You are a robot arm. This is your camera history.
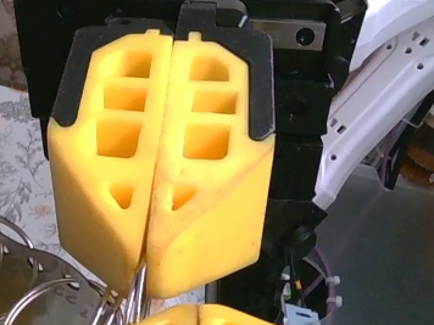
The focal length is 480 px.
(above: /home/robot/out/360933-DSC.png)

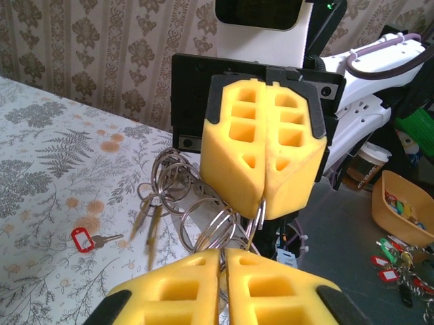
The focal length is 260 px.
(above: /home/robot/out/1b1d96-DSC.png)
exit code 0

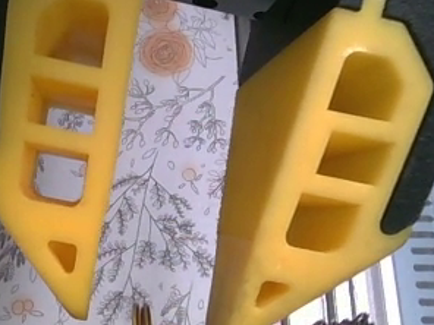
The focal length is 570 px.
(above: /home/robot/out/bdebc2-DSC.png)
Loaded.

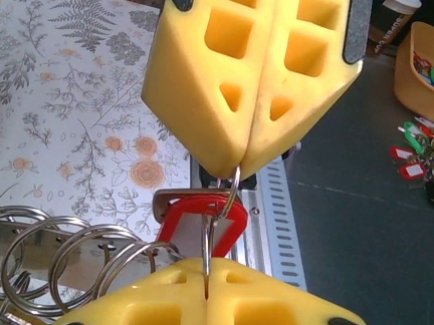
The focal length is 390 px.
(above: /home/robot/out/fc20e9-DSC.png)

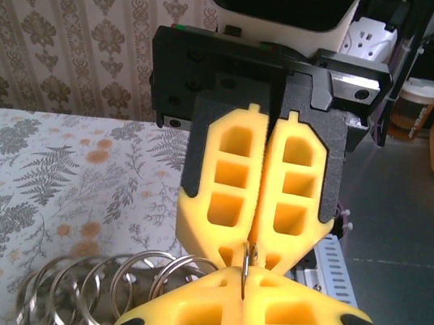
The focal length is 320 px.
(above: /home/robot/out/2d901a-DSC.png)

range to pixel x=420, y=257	48.5 cm
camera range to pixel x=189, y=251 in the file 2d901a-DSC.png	11.1 cm
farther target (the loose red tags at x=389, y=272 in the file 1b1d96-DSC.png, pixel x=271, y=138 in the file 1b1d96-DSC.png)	the loose red tags at x=389, y=272 in the file 1b1d96-DSC.png
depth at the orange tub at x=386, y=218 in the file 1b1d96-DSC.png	67.2 cm
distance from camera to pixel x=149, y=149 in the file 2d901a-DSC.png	64.9 cm
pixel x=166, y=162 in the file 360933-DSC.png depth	9.8 cm
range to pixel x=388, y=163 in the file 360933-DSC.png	80.2 cm
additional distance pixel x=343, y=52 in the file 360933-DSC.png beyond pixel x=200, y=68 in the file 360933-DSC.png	4.4 cm
